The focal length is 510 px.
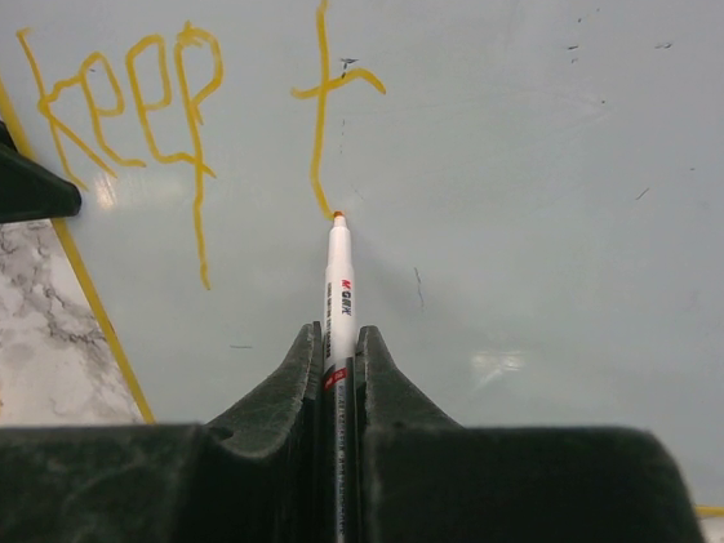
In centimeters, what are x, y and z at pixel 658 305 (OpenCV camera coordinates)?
(11.4, 1.3, 19.1)

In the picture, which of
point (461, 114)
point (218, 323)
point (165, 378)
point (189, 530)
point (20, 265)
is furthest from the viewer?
point (20, 265)

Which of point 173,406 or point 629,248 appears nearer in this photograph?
point 629,248

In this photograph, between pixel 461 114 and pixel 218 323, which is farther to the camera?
pixel 218 323

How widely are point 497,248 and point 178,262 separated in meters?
0.13

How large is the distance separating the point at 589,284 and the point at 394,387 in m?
0.13

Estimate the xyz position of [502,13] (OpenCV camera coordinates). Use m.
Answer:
(0.042, -0.077, 0.150)

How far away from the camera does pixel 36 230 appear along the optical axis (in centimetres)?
47.8

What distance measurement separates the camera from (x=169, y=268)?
0.730 ft

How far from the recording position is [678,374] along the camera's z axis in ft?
0.68

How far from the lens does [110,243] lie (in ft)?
0.72

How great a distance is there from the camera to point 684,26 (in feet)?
0.47

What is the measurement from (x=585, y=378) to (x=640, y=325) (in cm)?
3.5

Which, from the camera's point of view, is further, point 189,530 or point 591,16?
point 591,16

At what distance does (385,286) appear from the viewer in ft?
0.69

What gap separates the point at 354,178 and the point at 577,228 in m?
0.08

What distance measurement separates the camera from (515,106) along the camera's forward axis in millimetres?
163

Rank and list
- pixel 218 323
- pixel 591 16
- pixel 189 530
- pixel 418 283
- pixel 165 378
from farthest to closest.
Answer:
pixel 165 378
pixel 218 323
pixel 418 283
pixel 591 16
pixel 189 530

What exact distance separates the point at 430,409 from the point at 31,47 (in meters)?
0.19

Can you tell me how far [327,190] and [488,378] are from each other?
112mm

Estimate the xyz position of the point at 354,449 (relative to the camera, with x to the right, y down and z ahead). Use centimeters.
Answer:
(-0.2, 3.5, 10.0)

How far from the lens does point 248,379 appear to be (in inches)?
9.91

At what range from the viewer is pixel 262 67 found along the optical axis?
172 mm
